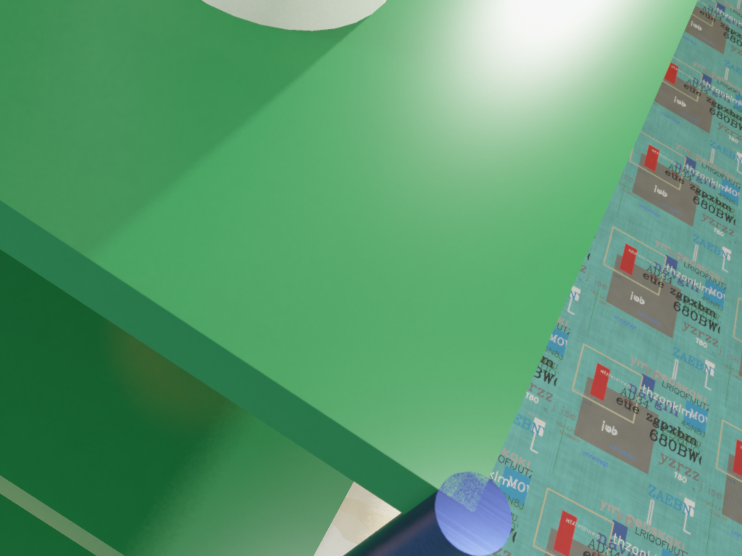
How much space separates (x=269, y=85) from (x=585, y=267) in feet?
5.52

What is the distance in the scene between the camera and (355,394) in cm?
17.1

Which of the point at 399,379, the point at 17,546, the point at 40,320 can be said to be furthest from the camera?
the point at 17,546

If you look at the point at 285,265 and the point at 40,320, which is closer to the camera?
the point at 285,265

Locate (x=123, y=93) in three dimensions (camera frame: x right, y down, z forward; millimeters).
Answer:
(-48, -36, 185)

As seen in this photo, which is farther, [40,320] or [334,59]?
[40,320]

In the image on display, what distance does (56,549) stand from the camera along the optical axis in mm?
400

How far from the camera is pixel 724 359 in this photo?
1843 millimetres

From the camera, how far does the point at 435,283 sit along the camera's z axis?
0.625 feet

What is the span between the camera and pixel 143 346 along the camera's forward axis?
12.21 inches

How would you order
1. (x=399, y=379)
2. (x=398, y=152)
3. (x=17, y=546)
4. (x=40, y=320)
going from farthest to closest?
(x=17, y=546), (x=40, y=320), (x=398, y=152), (x=399, y=379)

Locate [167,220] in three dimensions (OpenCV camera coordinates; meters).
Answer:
(-0.037, -0.011, 0.175)

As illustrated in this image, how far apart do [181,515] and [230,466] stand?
2.2cm

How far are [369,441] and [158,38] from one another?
0.09 m

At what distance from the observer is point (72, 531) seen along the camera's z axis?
28.2 centimetres

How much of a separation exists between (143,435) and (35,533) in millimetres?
139

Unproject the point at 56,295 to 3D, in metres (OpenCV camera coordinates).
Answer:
(-0.102, 0.006, 0.308)

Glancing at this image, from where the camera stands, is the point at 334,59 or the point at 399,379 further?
the point at 334,59

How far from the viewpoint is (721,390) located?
180.0cm

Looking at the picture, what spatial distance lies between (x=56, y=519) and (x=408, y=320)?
0.15m

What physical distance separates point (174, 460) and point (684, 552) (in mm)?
1475

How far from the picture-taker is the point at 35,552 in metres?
0.40

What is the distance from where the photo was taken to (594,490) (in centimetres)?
158.4
